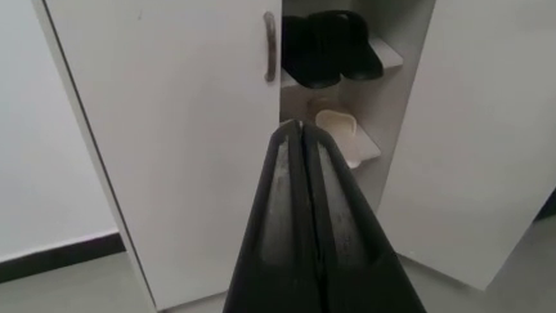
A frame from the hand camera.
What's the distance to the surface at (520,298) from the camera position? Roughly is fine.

109 centimetres.

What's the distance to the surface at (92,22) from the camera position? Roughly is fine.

43 centimetres.

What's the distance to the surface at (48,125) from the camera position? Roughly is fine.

81 centimetres.

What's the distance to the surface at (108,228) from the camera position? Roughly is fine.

104 centimetres.

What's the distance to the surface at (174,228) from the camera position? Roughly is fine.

68 centimetres.

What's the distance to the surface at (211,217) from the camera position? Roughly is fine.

70 centimetres.

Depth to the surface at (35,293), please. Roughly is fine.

102 centimetres.

